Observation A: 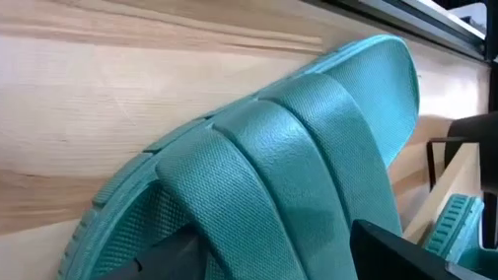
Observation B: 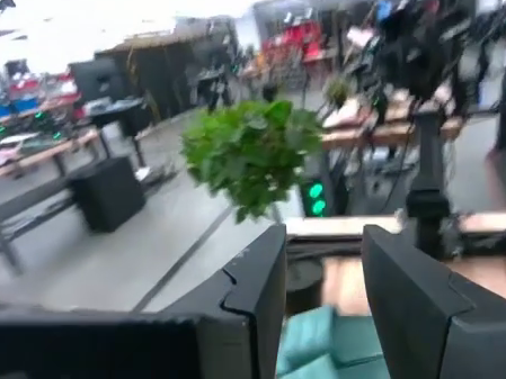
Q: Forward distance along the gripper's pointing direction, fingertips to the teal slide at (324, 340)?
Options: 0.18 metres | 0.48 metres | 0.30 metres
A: 0.30 metres
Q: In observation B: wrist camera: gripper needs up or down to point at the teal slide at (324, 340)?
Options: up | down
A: down
